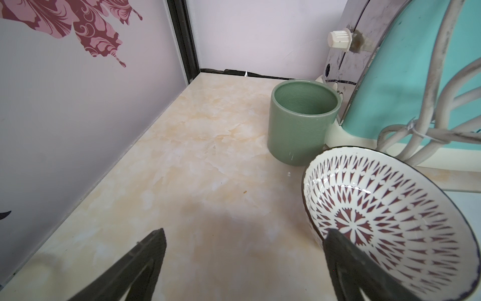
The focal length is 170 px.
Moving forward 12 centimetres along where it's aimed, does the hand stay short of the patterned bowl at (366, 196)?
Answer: no
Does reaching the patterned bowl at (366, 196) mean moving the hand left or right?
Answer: Going by the photo, right.
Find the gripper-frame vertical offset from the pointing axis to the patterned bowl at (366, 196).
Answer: The gripper should go 3.0 centimetres down.
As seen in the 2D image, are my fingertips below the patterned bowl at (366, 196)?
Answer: Yes.
